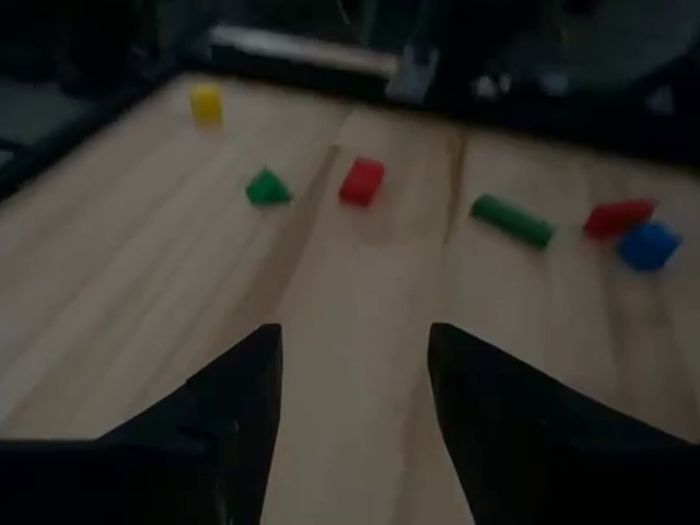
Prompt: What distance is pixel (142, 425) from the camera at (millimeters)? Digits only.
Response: 61

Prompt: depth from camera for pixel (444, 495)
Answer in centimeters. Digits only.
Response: 26.6

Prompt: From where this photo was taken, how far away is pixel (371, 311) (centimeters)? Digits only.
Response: 36.1

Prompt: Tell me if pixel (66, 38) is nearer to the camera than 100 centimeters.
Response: No.

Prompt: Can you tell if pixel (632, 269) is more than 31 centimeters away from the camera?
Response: Yes.

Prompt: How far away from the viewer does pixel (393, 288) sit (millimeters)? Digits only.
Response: 382

